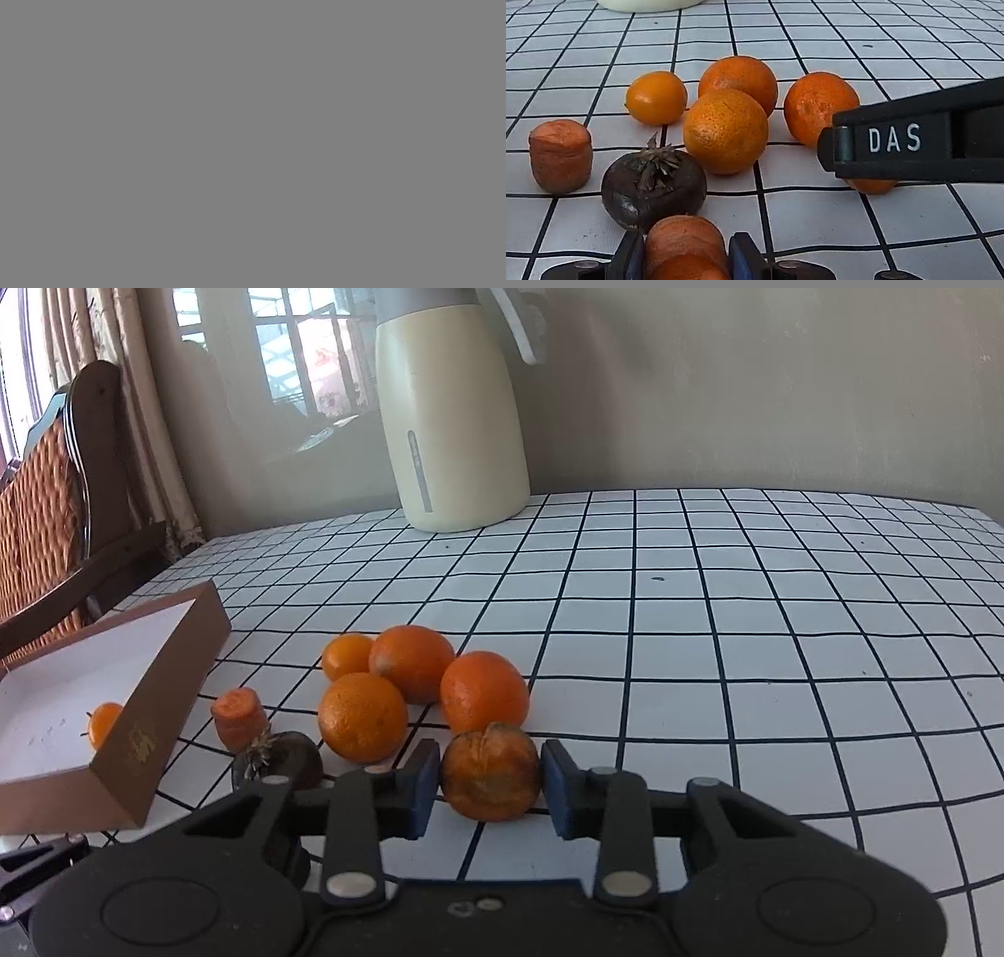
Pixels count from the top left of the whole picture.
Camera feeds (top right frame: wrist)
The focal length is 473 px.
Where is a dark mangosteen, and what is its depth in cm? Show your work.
Pixel: (654, 190)
Opposite edges: (603, 203), (702, 167)
Apparent size = √((702 - 603)² + (203 - 167)²) = 105 px
Physical size ≈ 4.3 cm
Depth = focal length × physical size / apparent size = 473 × 4.3 / 105 = 19.4 cm
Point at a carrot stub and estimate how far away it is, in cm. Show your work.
Pixel: (561, 155)
Opposite edges: (555, 119), (567, 194)
Apparent size = √((567 - 555)² + (194 - 119)²) = 76 px
Physical size ≈ 3.5 cm
Depth = focal length × physical size / apparent size = 473 × 3.5 / 76 = 21.8 cm
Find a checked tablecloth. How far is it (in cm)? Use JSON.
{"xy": [940, 49], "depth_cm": 35.6}
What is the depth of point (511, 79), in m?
0.337
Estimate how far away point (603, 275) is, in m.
0.103
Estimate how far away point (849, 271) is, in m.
0.164
